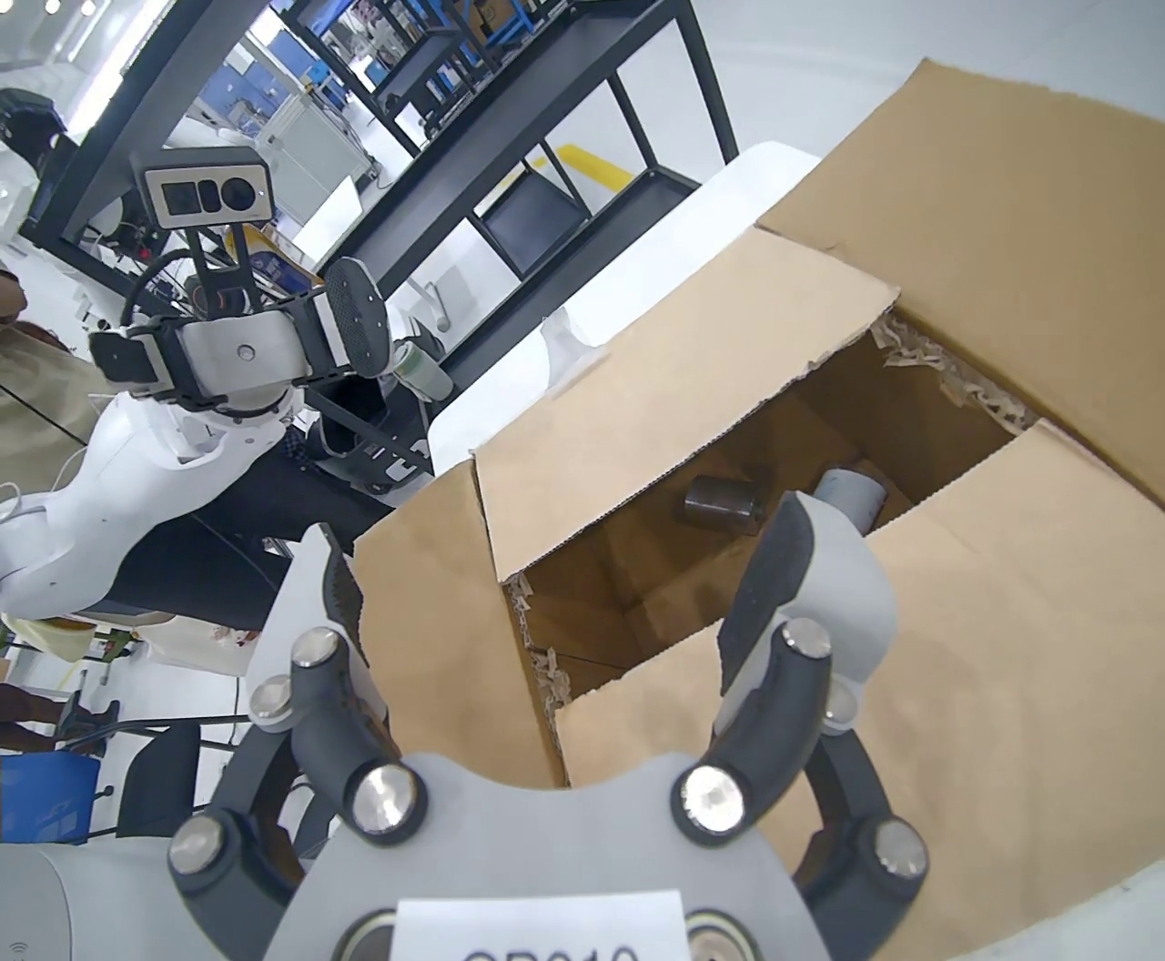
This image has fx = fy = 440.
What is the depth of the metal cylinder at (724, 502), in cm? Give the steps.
True size ≈ 3.9 cm
Edges: (721, 529), (728, 479)
Apparent size = sqrt((728 - 721)^2 + (529 - 479)^2) = 50 px
Depth = focal length * true size / apparent size = 440 * 3.9 / 50 = 34.3 cm
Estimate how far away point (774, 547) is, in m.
0.092
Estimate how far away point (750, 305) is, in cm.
22.8
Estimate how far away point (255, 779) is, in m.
0.071
